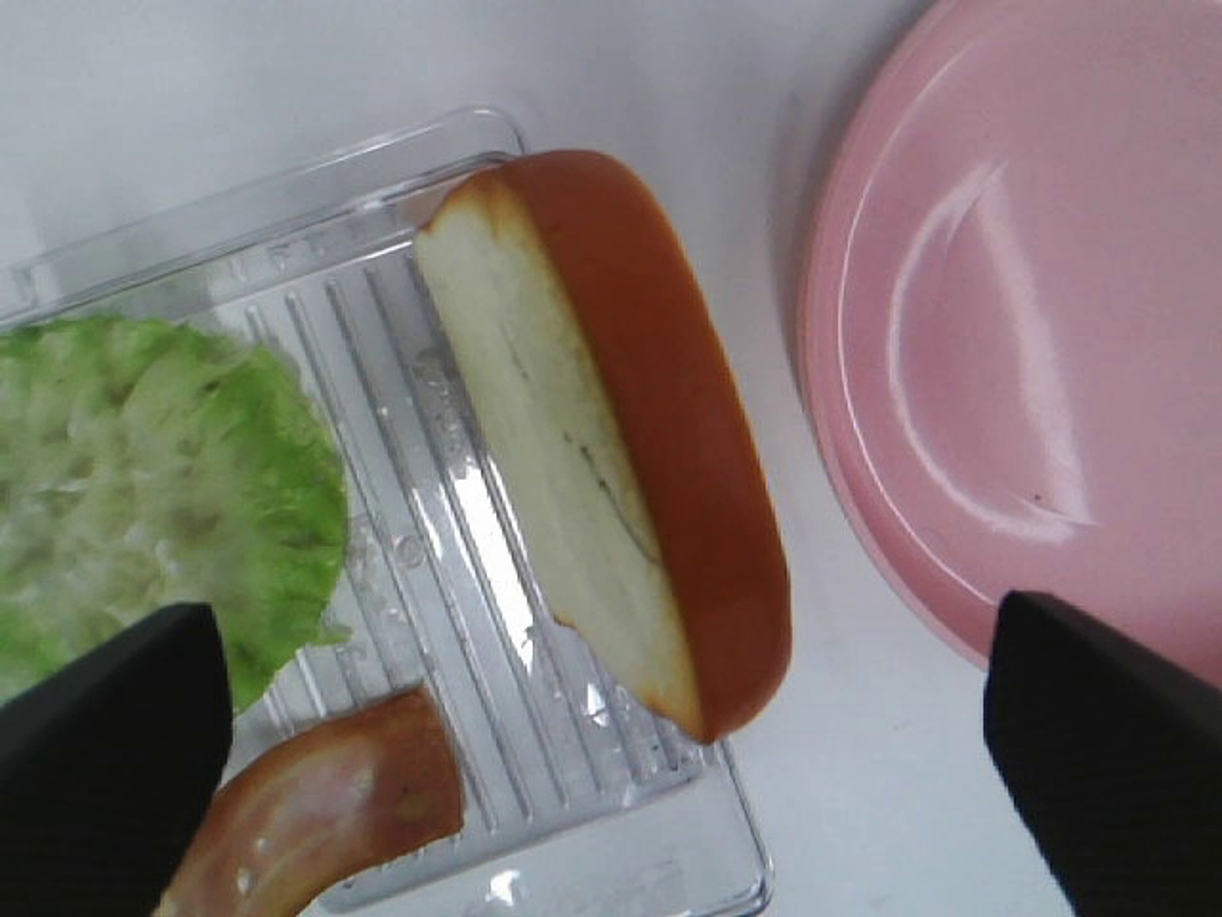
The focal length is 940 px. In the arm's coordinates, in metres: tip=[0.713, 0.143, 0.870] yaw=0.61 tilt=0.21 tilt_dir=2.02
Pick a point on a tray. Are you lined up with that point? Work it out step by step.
Tray: pixel (600, 812)
Spot straight below the gripper: (594, 568)
Offset right in the image ≈ 0.007 m
Offset up in the image ≈ -0.106 m
Image right, in the arm's axes = (cos(yaw), sin(yaw)) = (cos(0.61), sin(0.61)) = (0.820, 0.573)
Image up, in the arm's axes = (-sin(yaw), cos(yaw)) = (-0.573, 0.820)
Move = offset right × image right + offset up × image up = 0.007 × (0.820, 0.573) + (-0.106) × (-0.573, 0.820) = (0.066, -0.083) m
Target = tip + move = (0.713, 0.143) + (0.066, -0.083) = (0.779, 0.060) m
Distance to move = √(0.066² + (-0.083)²) = 0.106 m
Lined up (within 0.02 m)? 0.106 ≥ 0.02, so no
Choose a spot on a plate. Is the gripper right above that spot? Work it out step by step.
Plate: pixel (1012, 304)
Spot straight below the gripper: (594, 568)
Offset right in the image ≈ 0.115 m
Offset up in the image ≈ 0.043 m
Image right, in the arm's axes = (cos(yaw), sin(yaw)) = (cos(0.61), sin(0.61)) = (0.820, 0.573)
Image up, in the arm's axes = (-sin(yaw), cos(yaw)) = (-0.573, 0.820)
Move = offset right × image right + offset up × image up = 0.115 × (0.820, 0.573) + 0.043 × (-0.573, 0.820) = (0.070, 0.101) m
Target = tip + move = (0.713, 0.143) + (0.070, 0.101) = (0.783, 0.244) m
Distance to move = √(0.070² + 0.101²) = 0.123 m
Lined up (within 0.02 m)? 0.123 ≥ 0.02, so no
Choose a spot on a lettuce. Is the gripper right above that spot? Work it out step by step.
Lettuce: pixel (172, 472)
Spot straight below the gripper: (594, 568)
Offset right in the image ≈ -0.103 m
Offset up in the image ≈ -0.004 m
Image right, in the arm's axes = (cos(yaw), sin(yaw)) = (cos(0.61), sin(0.61)) = (0.820, 0.573)
Image up, in the arm's axes = (-sin(yaw), cos(yaw)) = (-0.573, 0.820)
Move = offset right × image right + offset up × image up = -0.103 × (0.820, 0.573) + (-0.004) × (-0.573, 0.820) = (-0.082, -0.062) m
Target = tip + move = (0.713, 0.143) + (-0.082, -0.062) = (0.631, 0.081) m
Distance to move = √((-0.082)² + (-0.062)²) = 0.103 m
Lined up (within 0.02 m)? 0.103 ≥ 0.02, so no
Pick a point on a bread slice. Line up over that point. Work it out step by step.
Bread slice: pixel (554, 266)
Spot straight below the gripper: (594, 568)
Offset right in the image ≈ -0.008 m
Offset up in the image ≈ 0.050 m
Image right, in the arm's axes = (cos(yaw), sin(yaw)) = (cos(0.61), sin(0.61)) = (0.820, 0.573)
Image up, in the arm's axes = (-sin(yaw), cos(yaw)) = (-0.573, 0.820)
Move = offset right × image right + offset up × image up = -0.008 × (0.820, 0.573) + 0.050 × (-0.573, 0.820) = (-0.035, 0.036) m
Target = tip + move = (0.713, 0.143) + (-0.035, 0.036) = (0.678, 0.179) m
Distance to move = √((-0.035)² + 0.036²) = 0.050 m
Already lined up (within 0.02 m)? 0.050 ≥ 0.02, so no
